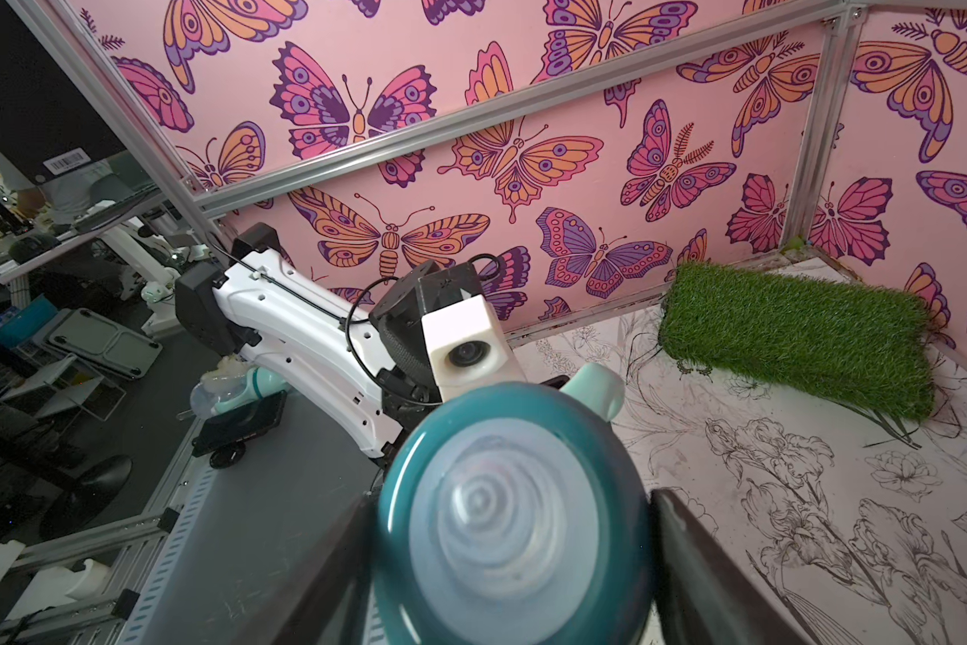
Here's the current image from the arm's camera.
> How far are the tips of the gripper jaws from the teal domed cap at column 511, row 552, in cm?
That's about 2.4 cm.
